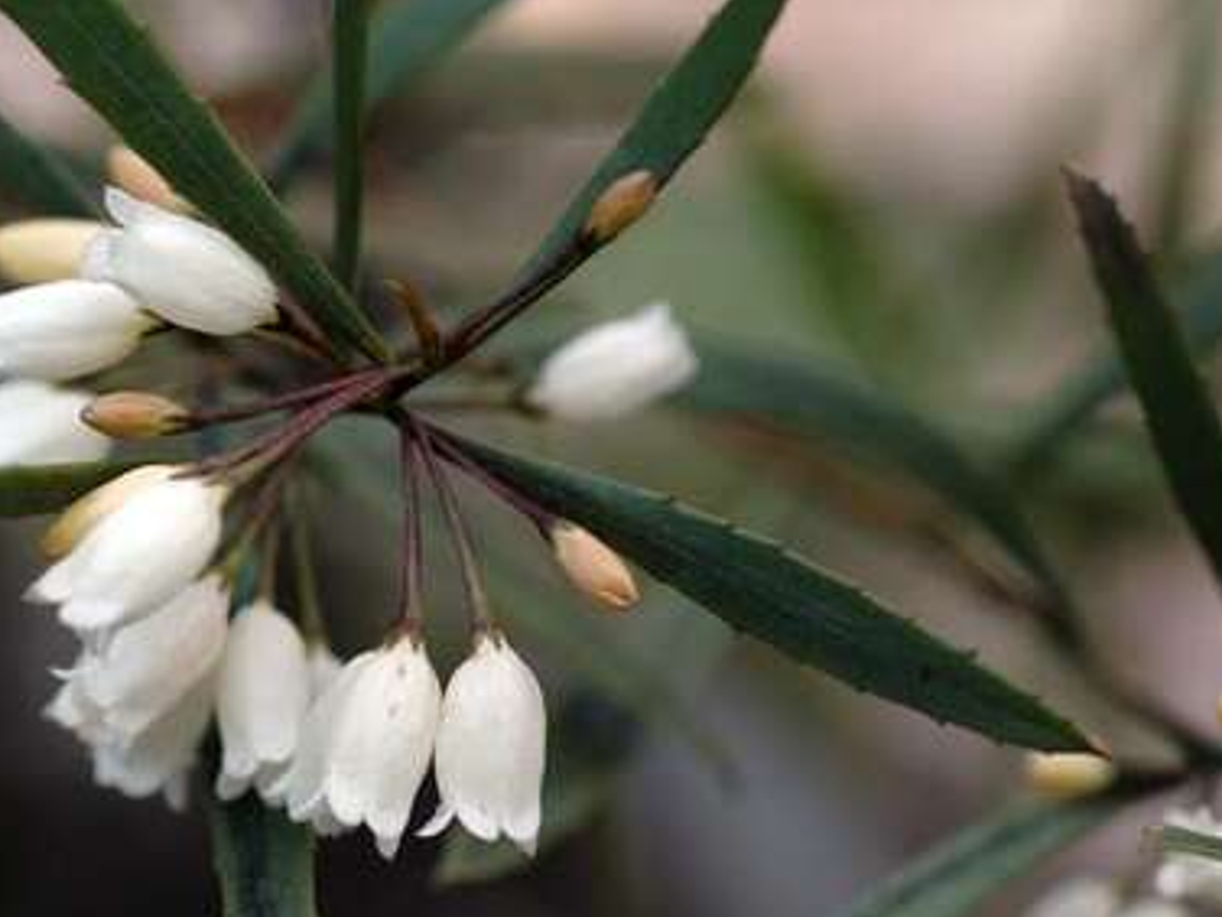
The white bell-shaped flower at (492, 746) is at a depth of 122 millimetres.
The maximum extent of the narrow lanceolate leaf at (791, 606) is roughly 24 millimetres.
